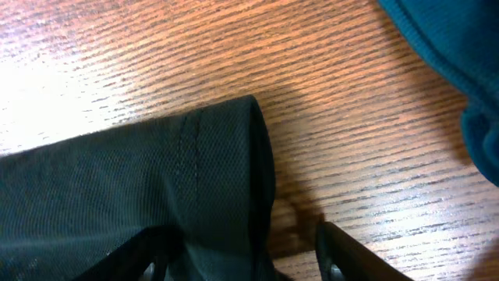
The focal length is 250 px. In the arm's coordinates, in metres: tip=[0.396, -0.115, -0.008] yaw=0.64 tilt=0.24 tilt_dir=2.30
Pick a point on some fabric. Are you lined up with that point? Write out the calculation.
Fabric: pixel (174, 172)
Where the gripper would land: (246, 232)
Offset right in the picture: about -0.021 m
Offset up in the picture: about 0.028 m
Picture right, in the arm's axes = (cos(yaw), sin(yaw)) = (cos(0.64), sin(0.64)) = (0.802, 0.597)
Picture up, in the arm's axes = (-sin(yaw), cos(yaw)) = (-0.597, 0.802)
Move = offset right * picture right + offset up * picture up = -0.021 * (0.802, 0.597) + 0.028 * (-0.597, 0.802) = (-0.034, 0.010) m
New position = tip + move = (0.396, -0.115) + (-0.034, 0.010) = (0.362, -0.105) m
Distance to move = sqrt((-0.034)^2 + 0.010^2) = 0.035 m
Lined up (within 0.02 m)? 0.035 >= 0.02, so no
